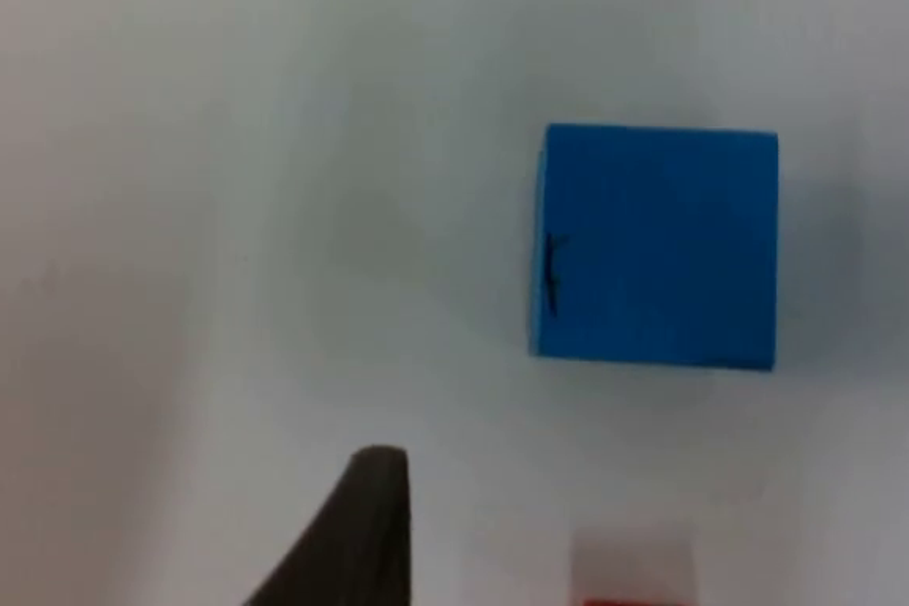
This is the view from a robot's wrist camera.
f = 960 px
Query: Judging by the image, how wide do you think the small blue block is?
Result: Approx. 5.2 centimetres.
